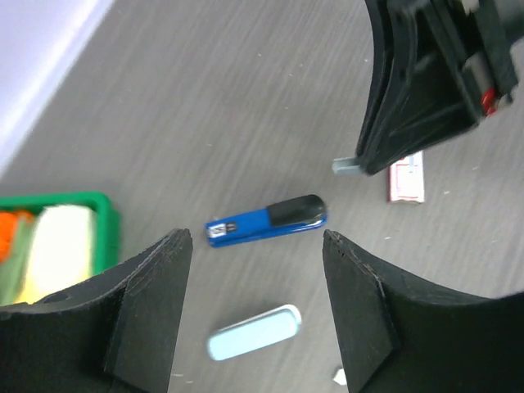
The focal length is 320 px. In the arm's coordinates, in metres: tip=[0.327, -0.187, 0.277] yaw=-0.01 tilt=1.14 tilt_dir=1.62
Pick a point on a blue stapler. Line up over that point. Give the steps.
Blue stapler: at (303, 213)
Spot straight below the gripper: (285, 266)
Offset right in the image ≈ 0.024 m
Offset up in the image ≈ 0.053 m
Image right, in the arm's axes = (cos(yaw), sin(yaw)) = (cos(-0.01), sin(-0.01)) = (1.000, -0.010)
Image up, in the arm's axes = (-sin(yaw), cos(yaw)) = (0.010, 1.000)
Move = offset right × image right + offset up × image up = 0.024 × (1.000, -0.010) + 0.053 × (0.010, 1.000) = (0.025, 0.053) m
Target = tip + move = (0.327, -0.187) + (0.025, 0.053) = (0.352, -0.134) m
Length of the move = √(0.025² + 0.053²) = 0.059 m
Lined up to begin with (within 0.02 m)? 0.059 ≥ 0.02, so no
